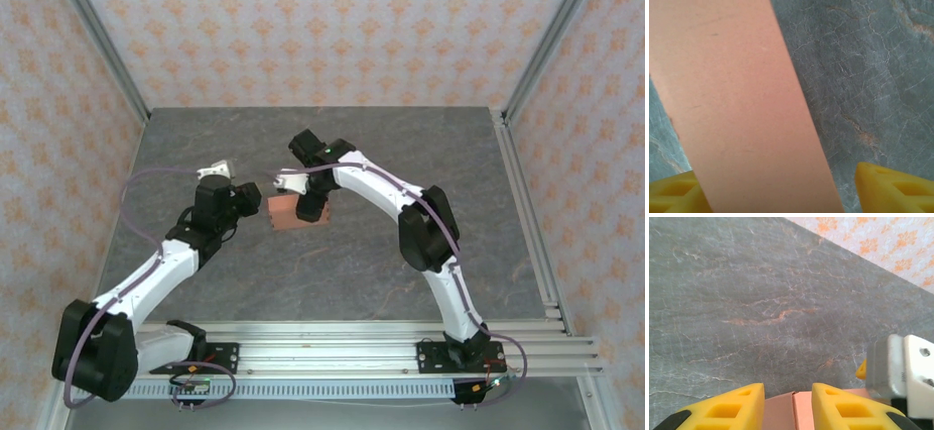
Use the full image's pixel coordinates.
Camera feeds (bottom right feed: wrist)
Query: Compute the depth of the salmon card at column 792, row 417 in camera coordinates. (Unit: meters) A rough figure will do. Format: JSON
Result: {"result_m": 0.15}
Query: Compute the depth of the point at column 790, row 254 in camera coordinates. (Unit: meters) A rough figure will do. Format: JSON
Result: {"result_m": 0.40}
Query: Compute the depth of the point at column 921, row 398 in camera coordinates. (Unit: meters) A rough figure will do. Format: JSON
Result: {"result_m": 0.10}
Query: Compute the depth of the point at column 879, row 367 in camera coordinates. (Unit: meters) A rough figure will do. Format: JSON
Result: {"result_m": 0.12}
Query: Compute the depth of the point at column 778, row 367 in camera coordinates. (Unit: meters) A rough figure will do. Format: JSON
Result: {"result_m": 0.27}
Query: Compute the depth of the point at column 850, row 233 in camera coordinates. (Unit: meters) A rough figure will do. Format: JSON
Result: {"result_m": 0.49}
